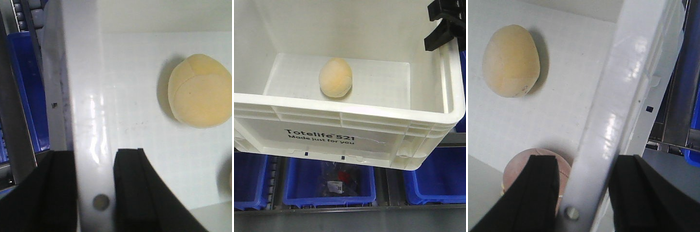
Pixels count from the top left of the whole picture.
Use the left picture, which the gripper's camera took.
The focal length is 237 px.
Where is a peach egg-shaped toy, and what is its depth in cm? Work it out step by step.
Pixel: (203, 91)
Endpoints: (182, 61), (219, 124)
Size in pixels = √((219 - 182)² + (124 - 61)²) = 73 px
Physical size ≈ 9.4 cm
Depth = focal length · physical size / size in pixels = 237 · 9.4 / 73 = 30.5 cm
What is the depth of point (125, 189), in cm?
7.8
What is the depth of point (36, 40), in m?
0.355
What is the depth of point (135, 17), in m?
0.268
